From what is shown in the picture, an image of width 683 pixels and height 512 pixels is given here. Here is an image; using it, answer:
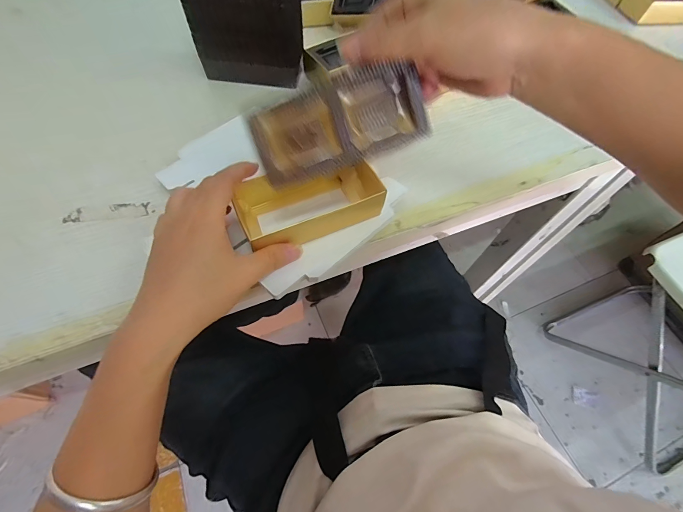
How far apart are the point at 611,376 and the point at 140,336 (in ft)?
3.819

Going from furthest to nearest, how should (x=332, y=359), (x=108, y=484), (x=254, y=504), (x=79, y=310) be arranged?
1. (x=332, y=359)
2. (x=254, y=504)
3. (x=79, y=310)
4. (x=108, y=484)

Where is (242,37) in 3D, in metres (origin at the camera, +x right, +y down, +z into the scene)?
(-0.104, -0.229, 0.351)

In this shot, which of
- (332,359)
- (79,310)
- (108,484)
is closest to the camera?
(108,484)

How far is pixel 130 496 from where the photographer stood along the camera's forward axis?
0.616 ft

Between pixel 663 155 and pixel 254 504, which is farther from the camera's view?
pixel 254 504

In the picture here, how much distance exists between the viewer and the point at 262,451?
1.149 feet

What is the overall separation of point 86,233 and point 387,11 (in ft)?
0.944

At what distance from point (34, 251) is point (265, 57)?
28.6cm

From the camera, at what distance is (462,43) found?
17.5 cm

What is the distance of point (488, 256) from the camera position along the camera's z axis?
0.643 m

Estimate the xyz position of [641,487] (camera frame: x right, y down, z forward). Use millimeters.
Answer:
(753, 581, 841)

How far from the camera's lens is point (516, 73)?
7.49 inches

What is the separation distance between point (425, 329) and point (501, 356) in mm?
92

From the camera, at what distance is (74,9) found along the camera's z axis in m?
0.495

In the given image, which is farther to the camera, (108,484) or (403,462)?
(403,462)

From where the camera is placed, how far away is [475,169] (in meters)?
0.348

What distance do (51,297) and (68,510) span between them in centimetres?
14.9

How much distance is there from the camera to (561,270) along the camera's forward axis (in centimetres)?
116.6

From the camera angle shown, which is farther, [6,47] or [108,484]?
[6,47]

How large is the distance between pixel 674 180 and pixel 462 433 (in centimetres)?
22.8

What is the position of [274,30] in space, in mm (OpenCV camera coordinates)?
(-68, -231, 342)

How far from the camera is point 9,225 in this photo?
28.2 cm
